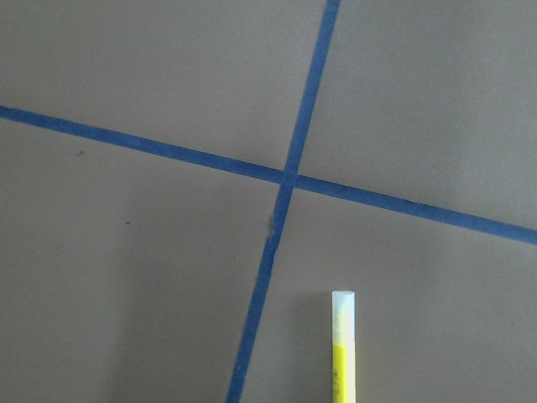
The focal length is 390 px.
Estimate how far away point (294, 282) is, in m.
0.287
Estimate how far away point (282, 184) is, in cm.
29.0
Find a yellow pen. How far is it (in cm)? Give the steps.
Position in the image: (344, 373)
Edges: (332, 346), (354, 346)
Size in the image = 354 - 332 = 22 px
Real size: about 1.6 cm
Distance = focal length * real size / size in the image = 390 * 1.6 / 22 = 28.4 cm
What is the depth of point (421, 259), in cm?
28.3
